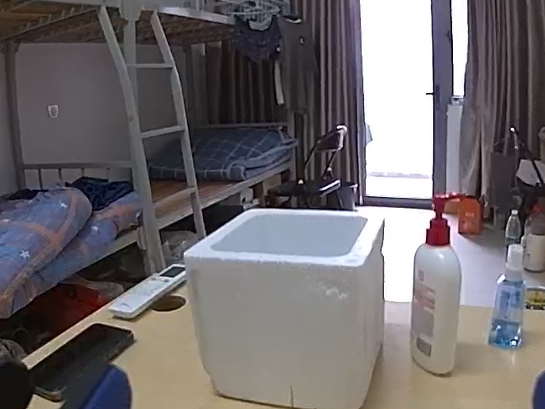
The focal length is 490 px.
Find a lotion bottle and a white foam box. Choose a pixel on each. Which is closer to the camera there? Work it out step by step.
Lotion bottle: pixel (435, 303), depth ≈ 49.4 cm
White foam box: pixel (287, 307), depth ≈ 43.4 cm
Depths: 43.4 < 49.4
Answer: white foam box
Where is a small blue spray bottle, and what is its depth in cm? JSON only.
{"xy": [507, 303], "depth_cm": 55.4}
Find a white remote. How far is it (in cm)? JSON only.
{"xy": [150, 295], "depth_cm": 69.5}
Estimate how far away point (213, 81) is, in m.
4.088
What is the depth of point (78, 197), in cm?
169.9
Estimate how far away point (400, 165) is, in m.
4.025
